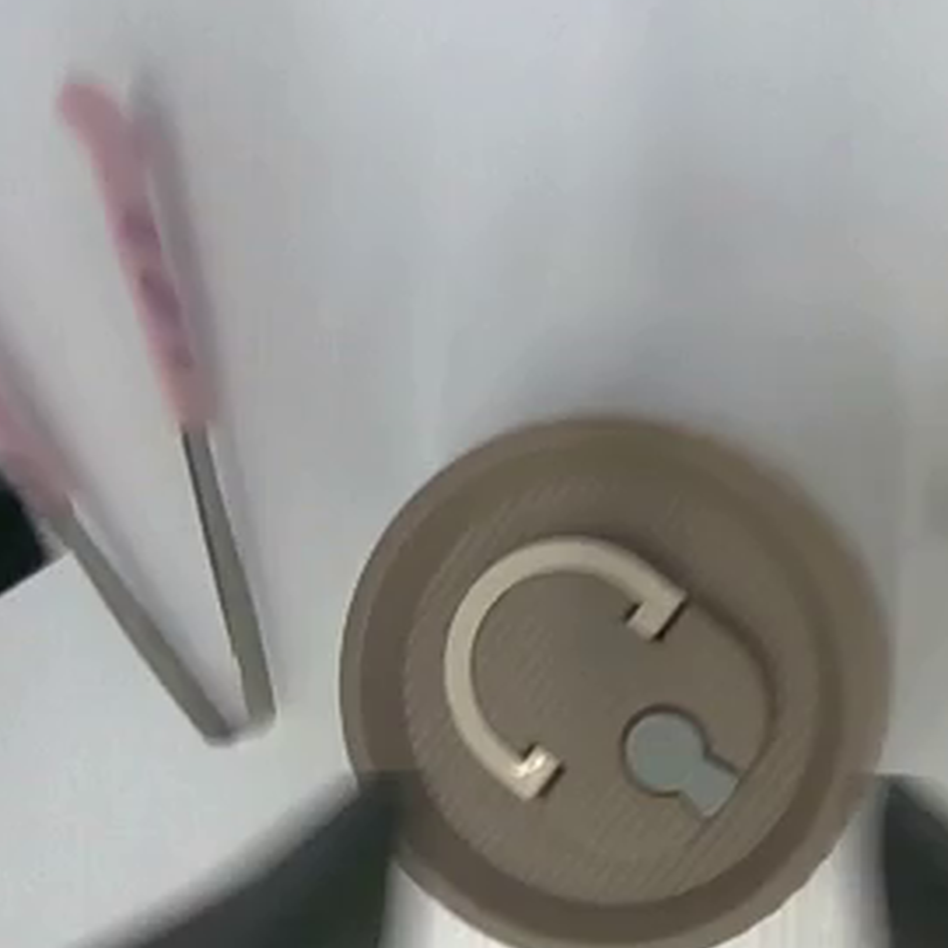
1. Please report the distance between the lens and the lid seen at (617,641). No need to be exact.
The lid seen at (617,641) sits about 29 cm away.
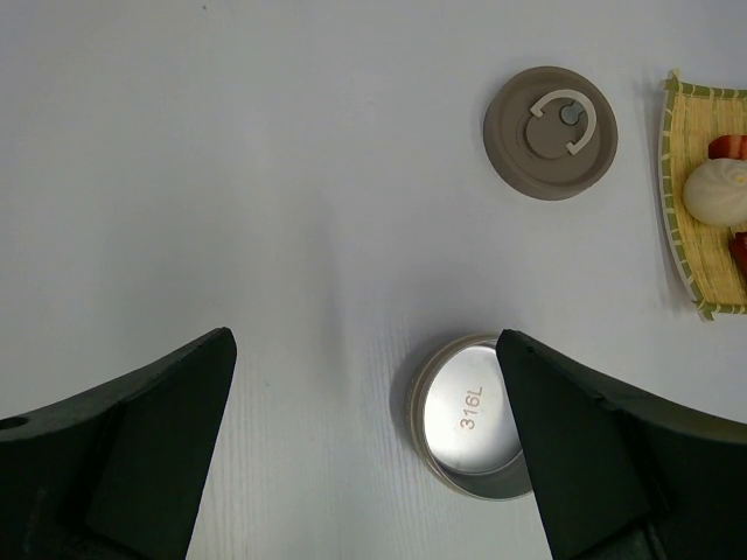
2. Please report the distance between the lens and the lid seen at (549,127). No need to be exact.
The lid seen at (549,127) sits about 38 cm away.
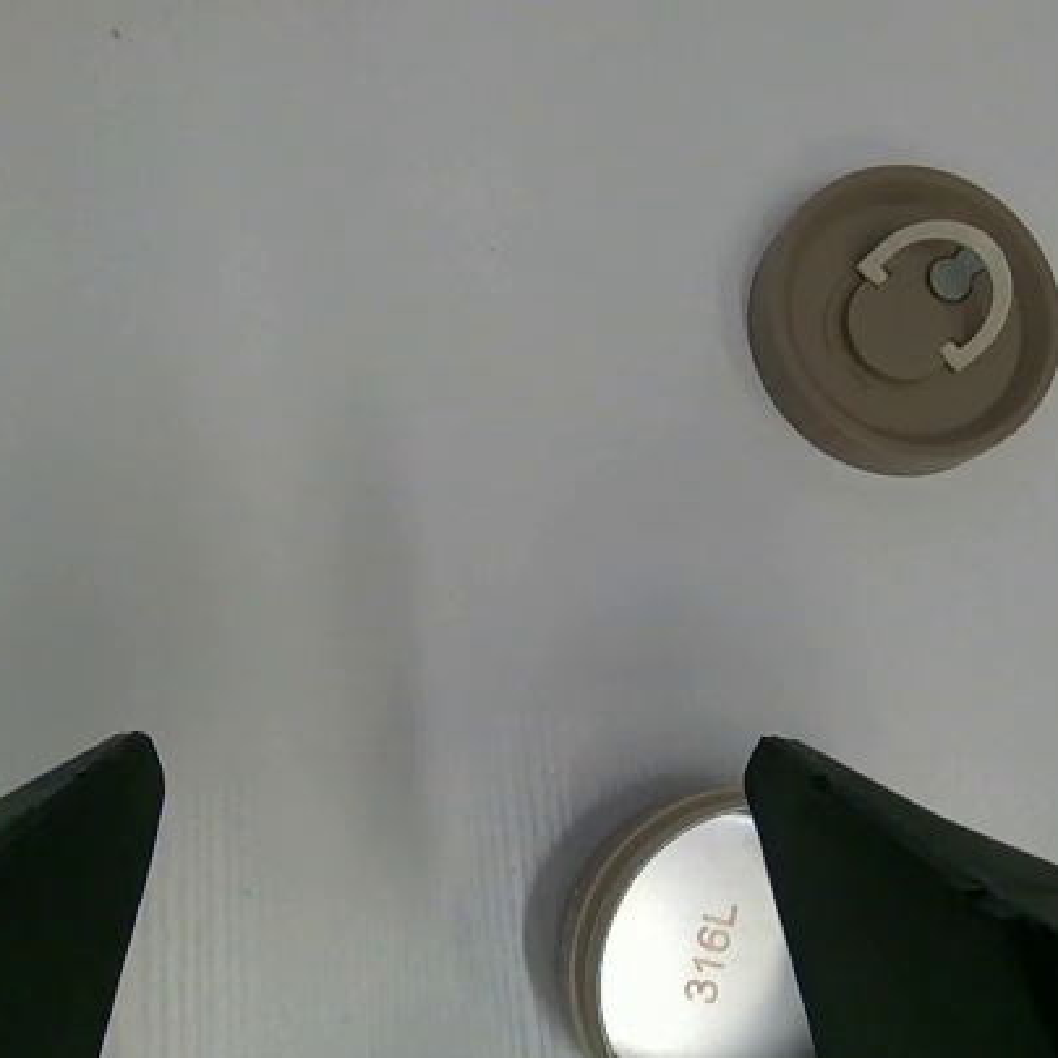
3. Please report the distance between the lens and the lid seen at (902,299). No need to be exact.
The lid seen at (902,299) sits about 37 cm away.
